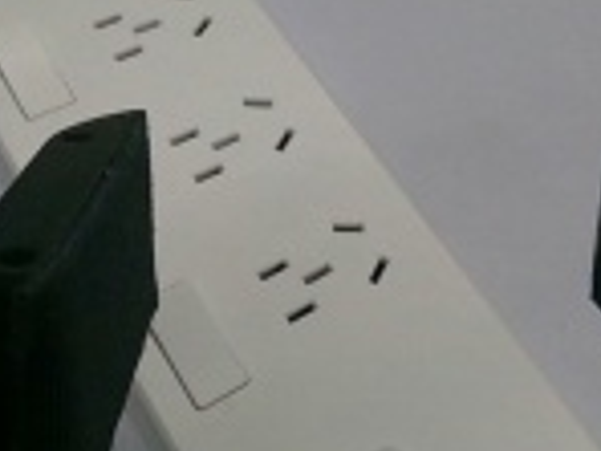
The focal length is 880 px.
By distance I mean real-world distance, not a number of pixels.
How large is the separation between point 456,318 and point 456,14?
128 mm

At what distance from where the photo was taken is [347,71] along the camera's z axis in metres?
0.28

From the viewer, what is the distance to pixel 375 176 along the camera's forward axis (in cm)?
23.6

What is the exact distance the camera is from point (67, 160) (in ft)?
0.31

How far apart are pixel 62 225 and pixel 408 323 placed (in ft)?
0.48

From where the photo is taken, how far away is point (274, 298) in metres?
0.21

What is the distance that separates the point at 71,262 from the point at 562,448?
160mm

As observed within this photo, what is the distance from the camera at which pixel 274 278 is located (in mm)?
218

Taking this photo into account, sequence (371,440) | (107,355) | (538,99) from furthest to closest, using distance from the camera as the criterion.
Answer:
1. (538,99)
2. (371,440)
3. (107,355)

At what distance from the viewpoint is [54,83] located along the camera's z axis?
23.5 cm

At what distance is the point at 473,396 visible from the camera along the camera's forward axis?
0.21m

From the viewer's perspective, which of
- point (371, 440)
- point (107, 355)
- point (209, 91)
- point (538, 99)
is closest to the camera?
point (107, 355)

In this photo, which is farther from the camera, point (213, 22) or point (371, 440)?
point (213, 22)

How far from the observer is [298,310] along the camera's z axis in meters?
0.21

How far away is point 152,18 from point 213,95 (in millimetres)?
32

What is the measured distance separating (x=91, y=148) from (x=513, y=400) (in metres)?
0.14

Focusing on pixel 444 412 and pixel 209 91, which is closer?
pixel 444 412

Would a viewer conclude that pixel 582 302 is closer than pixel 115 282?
No

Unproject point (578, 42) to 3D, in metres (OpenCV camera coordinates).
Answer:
(0.098, -0.064, 0.304)

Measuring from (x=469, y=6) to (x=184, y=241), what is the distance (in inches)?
5.78

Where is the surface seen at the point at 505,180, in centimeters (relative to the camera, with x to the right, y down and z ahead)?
(6.4, -1.4, 27.2)

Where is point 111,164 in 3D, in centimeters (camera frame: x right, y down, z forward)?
(-2.0, -0.7, 9.4)

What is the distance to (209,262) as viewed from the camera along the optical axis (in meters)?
0.22
